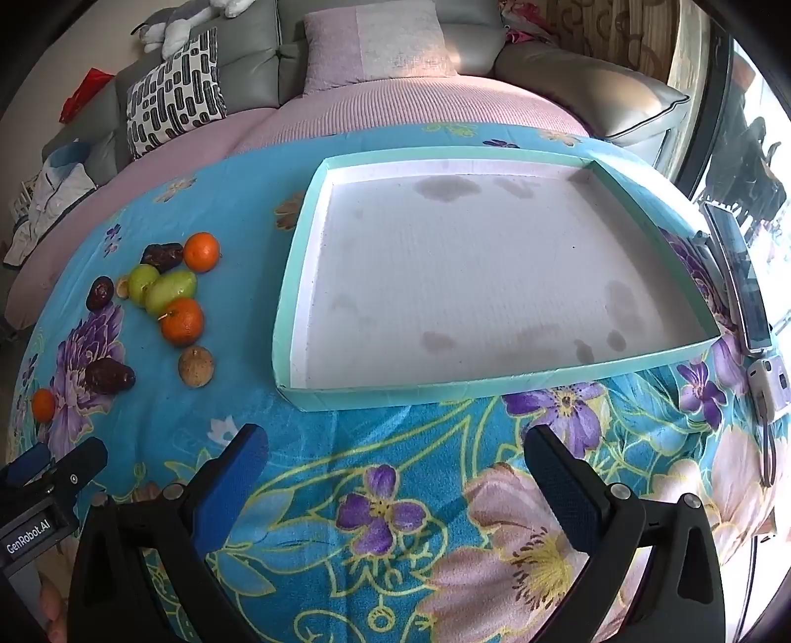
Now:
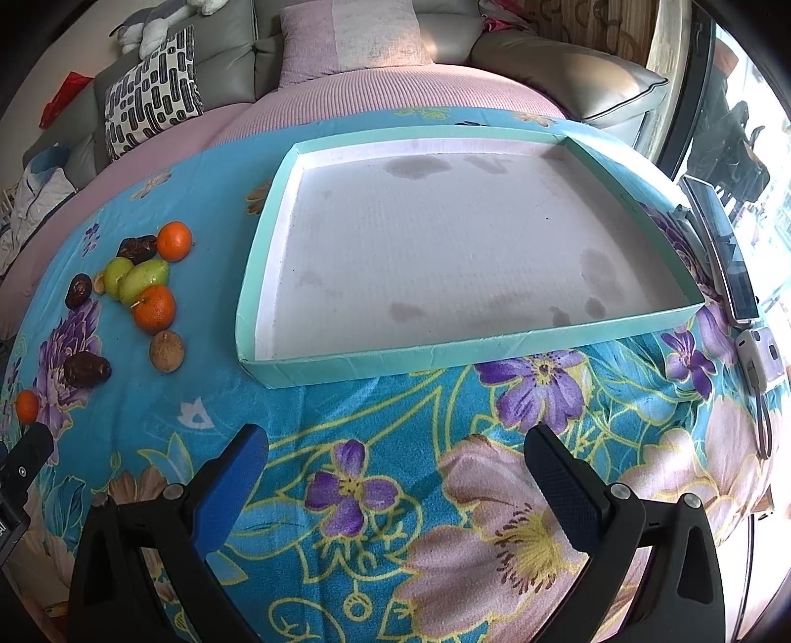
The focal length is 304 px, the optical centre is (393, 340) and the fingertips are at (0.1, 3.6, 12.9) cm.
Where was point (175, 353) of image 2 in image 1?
[206, 370]
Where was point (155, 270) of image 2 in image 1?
[183, 282]
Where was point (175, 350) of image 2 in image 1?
[206, 367]
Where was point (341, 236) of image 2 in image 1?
[374, 259]
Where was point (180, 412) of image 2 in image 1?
[210, 429]
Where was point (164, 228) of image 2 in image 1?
[192, 239]
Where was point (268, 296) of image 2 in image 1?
[301, 318]
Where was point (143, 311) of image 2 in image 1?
[171, 324]
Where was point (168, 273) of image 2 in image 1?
[196, 285]
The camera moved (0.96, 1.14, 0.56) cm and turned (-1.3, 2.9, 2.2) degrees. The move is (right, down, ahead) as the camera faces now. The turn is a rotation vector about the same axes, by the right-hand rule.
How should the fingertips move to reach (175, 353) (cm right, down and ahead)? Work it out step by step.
Match in image 1: (206, 370)
Lens distortion: too large to triangulate
Depth ≈ 15.0 cm
Right of the camera ≈ -13.3 cm
Down from the camera ≈ 0.8 cm
Offset = (right, down, depth) - fingertips = (-13.3, 0.8, 15.0) - (0.1, 3.6, 12.9) = (-13.4, -2.8, 2.1) cm
Would the fingertips close on that exact spot? no
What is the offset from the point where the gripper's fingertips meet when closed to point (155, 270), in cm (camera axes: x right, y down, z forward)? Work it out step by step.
Match in image 1: (183, 282)
Lens distortion: too large to triangulate
Depth ≈ 17.6 cm
Right of the camera ≈ -18.3 cm
Down from the camera ≈ -5.4 cm
Offset = (right, down, depth) - fingertips = (-18.3, -5.4, 17.6) - (0.1, 3.6, 12.9) = (-18.4, -9.0, 4.7) cm
Would the fingertips close on that exact spot? no
